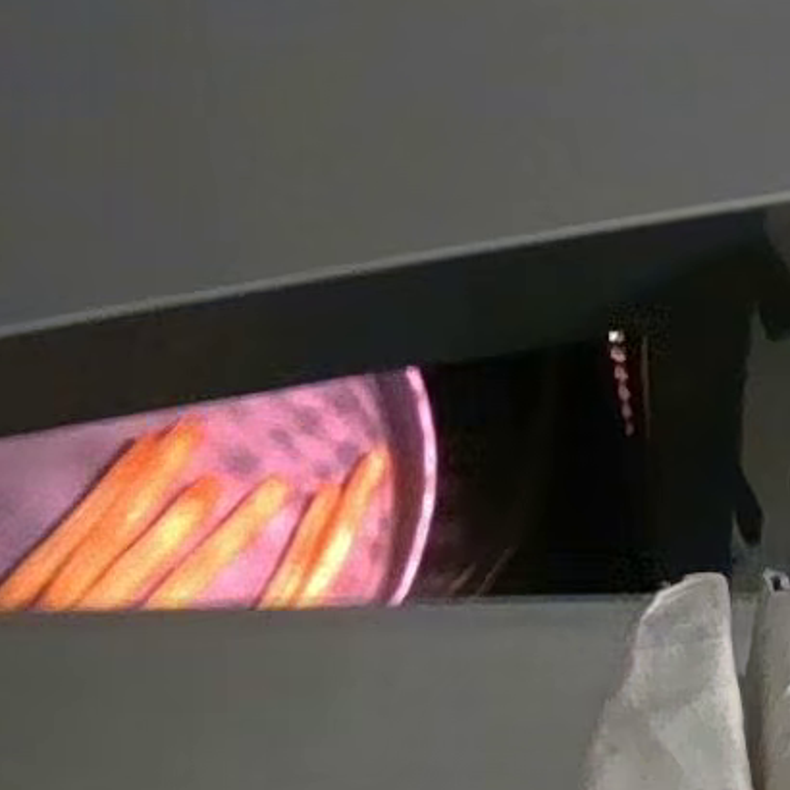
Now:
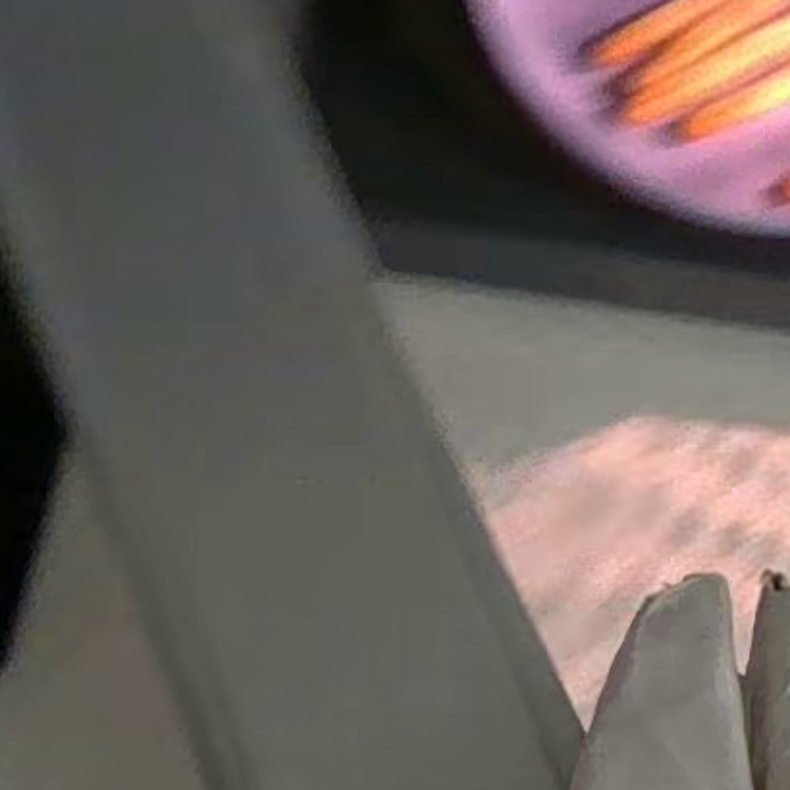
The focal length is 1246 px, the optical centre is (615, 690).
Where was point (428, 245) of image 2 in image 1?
out of view
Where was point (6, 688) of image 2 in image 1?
out of view
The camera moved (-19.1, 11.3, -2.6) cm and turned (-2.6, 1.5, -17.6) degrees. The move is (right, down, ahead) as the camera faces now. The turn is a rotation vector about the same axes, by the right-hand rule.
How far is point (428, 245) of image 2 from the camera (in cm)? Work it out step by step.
Match in image 1: out of view, so can't triangulate
Depth by eye ~ 42.0 cm
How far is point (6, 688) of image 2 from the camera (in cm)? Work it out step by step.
Match in image 1: out of view, so can't triangulate
Depth by eye ~ 39.7 cm
